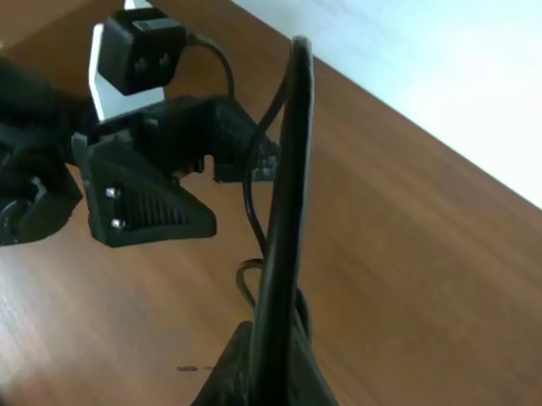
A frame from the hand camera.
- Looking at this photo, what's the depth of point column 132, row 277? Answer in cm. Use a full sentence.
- The depth of point column 132, row 277 is 60.7 cm.
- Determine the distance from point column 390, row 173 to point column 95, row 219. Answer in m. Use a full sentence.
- Point column 95, row 219 lies at a distance from point column 390, row 173 of about 0.527 m.
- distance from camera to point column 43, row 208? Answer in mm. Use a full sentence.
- Point column 43, row 208 is at a depth of 319 mm.
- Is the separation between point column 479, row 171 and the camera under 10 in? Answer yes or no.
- no
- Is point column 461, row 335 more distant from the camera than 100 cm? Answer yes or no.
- no
